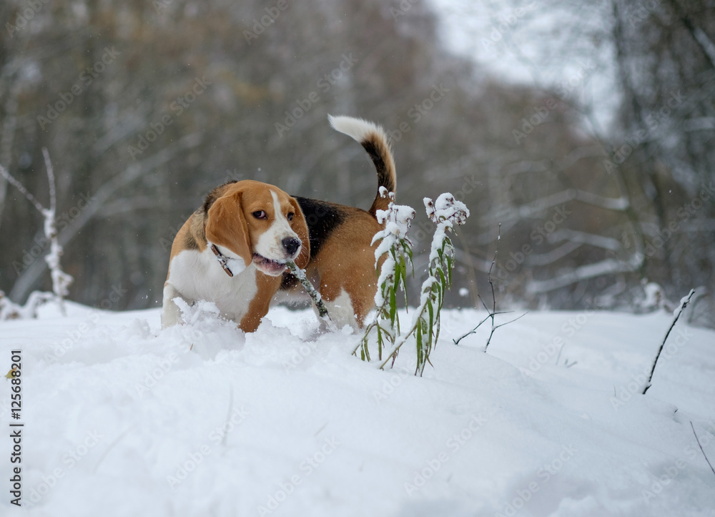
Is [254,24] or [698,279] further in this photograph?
[254,24]

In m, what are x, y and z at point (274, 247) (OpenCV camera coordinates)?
(-0.45, -0.06, 2.86)

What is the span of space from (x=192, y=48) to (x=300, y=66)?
138 inches

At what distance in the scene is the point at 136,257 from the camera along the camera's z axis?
15859mm

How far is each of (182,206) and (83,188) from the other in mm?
2658

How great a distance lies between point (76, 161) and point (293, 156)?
650cm

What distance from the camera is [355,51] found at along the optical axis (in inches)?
703

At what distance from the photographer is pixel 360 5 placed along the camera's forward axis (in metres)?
18.4

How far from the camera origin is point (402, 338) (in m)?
2.20

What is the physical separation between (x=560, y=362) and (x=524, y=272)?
4970mm

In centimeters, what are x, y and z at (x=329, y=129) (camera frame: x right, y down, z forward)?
(-94, -438, 1805)

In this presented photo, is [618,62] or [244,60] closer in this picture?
[618,62]

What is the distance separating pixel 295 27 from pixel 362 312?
16.7 metres

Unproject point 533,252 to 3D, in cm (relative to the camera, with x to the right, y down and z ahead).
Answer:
(509, -17, 1540)

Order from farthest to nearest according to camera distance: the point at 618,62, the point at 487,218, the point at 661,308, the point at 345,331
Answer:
the point at 487,218 > the point at 618,62 > the point at 661,308 > the point at 345,331

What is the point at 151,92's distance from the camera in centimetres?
1494

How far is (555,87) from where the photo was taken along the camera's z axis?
9508mm

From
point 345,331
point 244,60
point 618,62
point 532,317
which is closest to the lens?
point 345,331

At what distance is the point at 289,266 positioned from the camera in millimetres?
2861

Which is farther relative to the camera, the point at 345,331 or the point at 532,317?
the point at 532,317

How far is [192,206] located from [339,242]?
40.7 ft

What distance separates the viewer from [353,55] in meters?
17.7

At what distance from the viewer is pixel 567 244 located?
1255cm
